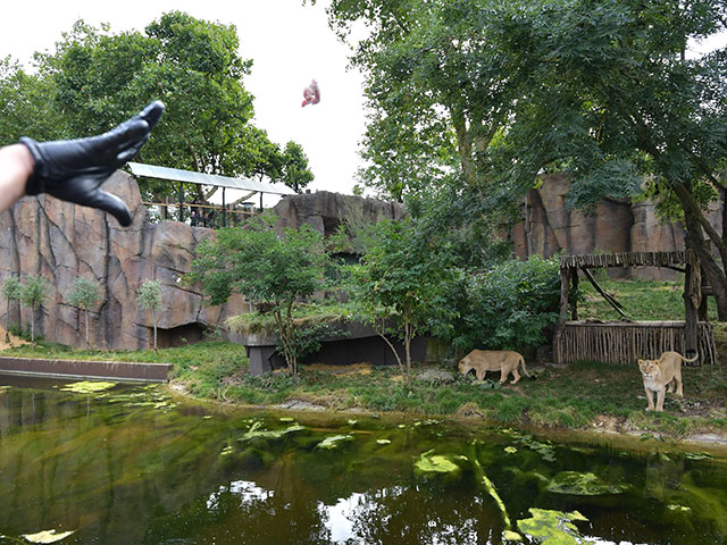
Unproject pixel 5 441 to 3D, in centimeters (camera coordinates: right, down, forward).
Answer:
(-588, 277, 778)

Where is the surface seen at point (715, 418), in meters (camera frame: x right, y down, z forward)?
(5.22, 2.17, 7.04)

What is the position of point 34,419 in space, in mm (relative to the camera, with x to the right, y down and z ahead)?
(-6307, 2821, 9094)

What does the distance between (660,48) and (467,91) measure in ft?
9.02

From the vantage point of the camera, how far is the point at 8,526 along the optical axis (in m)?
4.77

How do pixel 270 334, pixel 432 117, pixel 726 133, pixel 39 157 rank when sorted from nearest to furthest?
pixel 39 157
pixel 726 133
pixel 270 334
pixel 432 117

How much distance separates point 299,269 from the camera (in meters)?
9.91

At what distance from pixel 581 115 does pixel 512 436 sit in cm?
500

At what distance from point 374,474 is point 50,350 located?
14.9 m

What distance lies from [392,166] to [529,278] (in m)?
6.42

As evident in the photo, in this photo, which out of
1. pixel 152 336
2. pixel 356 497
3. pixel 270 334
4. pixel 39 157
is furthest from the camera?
pixel 152 336

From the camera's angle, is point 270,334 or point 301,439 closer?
point 301,439

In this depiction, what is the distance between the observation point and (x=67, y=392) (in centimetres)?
1153

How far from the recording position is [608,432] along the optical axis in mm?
7219

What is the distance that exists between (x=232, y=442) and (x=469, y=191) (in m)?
6.19

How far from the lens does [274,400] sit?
9.62 m

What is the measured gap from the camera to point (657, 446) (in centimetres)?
661

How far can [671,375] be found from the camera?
24.7 ft

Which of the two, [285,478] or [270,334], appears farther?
[270,334]

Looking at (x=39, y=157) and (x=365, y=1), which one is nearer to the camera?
(x=39, y=157)

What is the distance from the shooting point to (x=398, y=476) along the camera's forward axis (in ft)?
19.2

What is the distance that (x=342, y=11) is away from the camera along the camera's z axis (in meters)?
14.7

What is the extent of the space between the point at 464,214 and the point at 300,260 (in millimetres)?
3510
